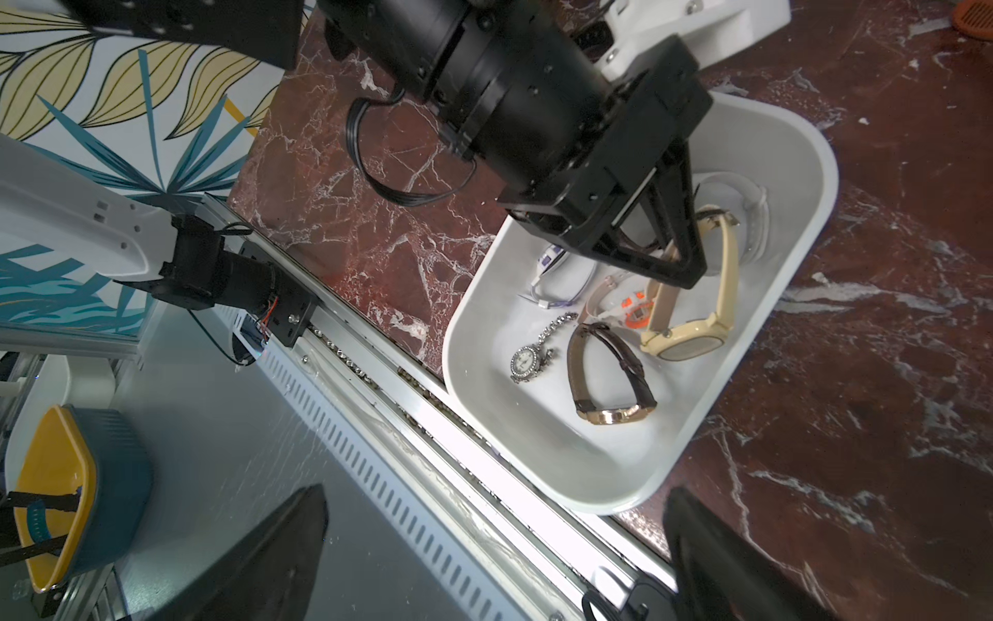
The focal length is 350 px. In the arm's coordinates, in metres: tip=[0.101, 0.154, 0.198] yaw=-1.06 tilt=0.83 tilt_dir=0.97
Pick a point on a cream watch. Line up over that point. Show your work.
Cream watch: pixel (691, 345)
Where the gripper would land: (599, 443)
Offset right in the image ≈ 0.063 m
Offset up in the image ≈ 0.055 m
Image right, in the arm's axes = (cos(yaw), sin(yaw)) = (cos(-1.06), sin(-1.06)) = (0.489, -0.872)
Image up, in the arm's axes = (-sin(yaw), cos(yaw)) = (0.872, 0.489)
Move = offset right × image right + offset up × image up = 0.063 × (0.489, -0.872) + 0.055 × (0.872, 0.489) = (0.079, -0.028) m
Goal = tip + move = (0.101, 0.154) + (0.079, -0.028) = (0.180, 0.126) m
Length of the move = √(0.079² + (-0.028)²) = 0.084 m
Lined up before the move (within 0.02 m)? 0.084 ≥ 0.02, so no
